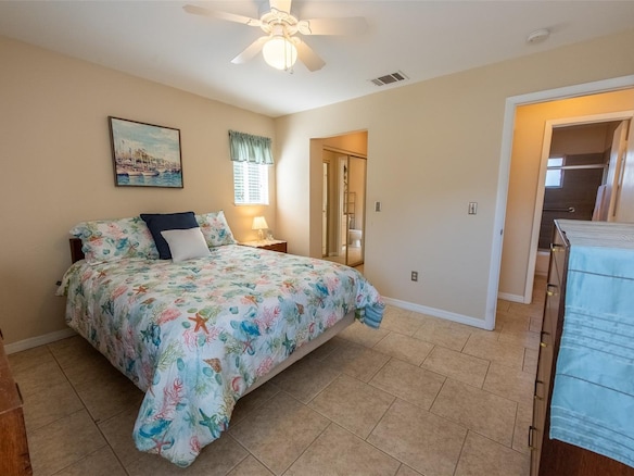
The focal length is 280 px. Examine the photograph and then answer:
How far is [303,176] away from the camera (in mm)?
4067

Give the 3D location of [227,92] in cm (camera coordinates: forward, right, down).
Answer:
(325, -106, -171)

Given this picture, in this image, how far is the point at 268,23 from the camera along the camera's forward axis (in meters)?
1.71

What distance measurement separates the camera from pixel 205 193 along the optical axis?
11.5 feet

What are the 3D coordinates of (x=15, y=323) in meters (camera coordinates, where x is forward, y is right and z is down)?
(2.29, -2.54, 0.72)

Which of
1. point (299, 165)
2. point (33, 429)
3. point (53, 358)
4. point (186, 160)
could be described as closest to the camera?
point (33, 429)

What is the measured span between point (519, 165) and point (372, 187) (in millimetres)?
1778

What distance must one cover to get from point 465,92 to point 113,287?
11.1 feet

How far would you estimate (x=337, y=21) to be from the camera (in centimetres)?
163

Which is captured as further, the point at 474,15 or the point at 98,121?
the point at 98,121

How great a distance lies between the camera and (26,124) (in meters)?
2.24

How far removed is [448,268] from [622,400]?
2357 mm

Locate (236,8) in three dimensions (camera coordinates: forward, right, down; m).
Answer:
(1.81, -0.53, -1.51)

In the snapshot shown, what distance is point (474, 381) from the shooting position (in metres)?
1.98

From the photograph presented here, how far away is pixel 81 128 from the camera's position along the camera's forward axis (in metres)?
2.51

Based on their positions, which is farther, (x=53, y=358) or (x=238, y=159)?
(x=238, y=159)

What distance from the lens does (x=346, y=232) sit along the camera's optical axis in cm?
491

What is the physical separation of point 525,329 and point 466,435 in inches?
69.4

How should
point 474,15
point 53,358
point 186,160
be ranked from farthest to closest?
point 186,160 → point 53,358 → point 474,15

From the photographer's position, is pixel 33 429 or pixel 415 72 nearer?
pixel 33 429

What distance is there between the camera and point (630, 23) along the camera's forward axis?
1949mm

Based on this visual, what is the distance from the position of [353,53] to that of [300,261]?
183 centimetres

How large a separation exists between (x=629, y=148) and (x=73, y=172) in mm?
4702
